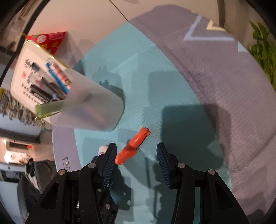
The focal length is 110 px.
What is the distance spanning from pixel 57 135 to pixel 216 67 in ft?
1.424

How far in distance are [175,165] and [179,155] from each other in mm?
45

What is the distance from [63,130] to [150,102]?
0.265 metres

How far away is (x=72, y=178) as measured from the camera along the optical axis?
6.2 cm

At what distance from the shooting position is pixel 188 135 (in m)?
0.116

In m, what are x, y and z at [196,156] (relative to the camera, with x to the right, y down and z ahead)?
(0.069, 0.046, 0.106)

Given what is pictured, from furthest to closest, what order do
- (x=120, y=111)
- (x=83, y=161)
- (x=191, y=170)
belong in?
1. (x=83, y=161)
2. (x=120, y=111)
3. (x=191, y=170)

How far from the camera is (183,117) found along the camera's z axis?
0.403 feet

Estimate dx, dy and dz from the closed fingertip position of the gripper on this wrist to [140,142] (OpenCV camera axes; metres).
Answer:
(0.003, -0.005, 0.006)

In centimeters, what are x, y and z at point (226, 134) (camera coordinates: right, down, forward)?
(10.6, 2.0, 9.2)

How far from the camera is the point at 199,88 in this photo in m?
0.118

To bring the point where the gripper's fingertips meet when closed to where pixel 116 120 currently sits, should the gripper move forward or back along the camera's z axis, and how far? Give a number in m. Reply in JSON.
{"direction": "forward", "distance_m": 0.031}

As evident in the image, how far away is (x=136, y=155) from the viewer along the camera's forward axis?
141mm

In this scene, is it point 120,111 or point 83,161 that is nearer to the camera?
point 120,111

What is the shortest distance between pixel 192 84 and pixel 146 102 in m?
0.071

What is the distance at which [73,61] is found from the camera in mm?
448

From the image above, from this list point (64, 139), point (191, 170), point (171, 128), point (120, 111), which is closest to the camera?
point (191, 170)

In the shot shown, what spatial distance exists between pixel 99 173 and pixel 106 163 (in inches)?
0.45

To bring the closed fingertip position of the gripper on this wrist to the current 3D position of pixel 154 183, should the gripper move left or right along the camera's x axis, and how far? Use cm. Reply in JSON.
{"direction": "right", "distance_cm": 2.2}

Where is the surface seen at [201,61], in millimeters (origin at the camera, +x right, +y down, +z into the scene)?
(95, -84, 120)

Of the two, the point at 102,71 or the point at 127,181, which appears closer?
the point at 127,181

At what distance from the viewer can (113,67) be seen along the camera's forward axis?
0.200m

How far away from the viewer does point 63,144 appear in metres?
0.244

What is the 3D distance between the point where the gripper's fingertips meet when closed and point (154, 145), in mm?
21

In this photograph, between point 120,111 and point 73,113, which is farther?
point 120,111

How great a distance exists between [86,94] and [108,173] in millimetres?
82

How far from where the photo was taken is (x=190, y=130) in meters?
0.116
